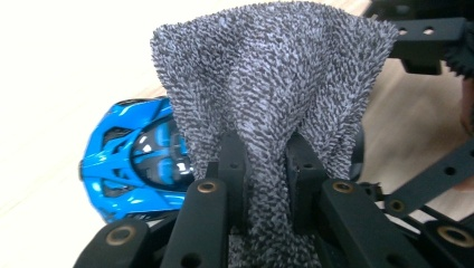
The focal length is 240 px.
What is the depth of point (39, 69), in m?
0.17
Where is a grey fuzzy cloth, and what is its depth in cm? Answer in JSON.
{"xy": [268, 67], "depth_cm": 8.4}
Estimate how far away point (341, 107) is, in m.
0.09
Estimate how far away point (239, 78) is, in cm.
8.7
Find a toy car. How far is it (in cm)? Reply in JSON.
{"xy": [135, 169], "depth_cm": 12.5}
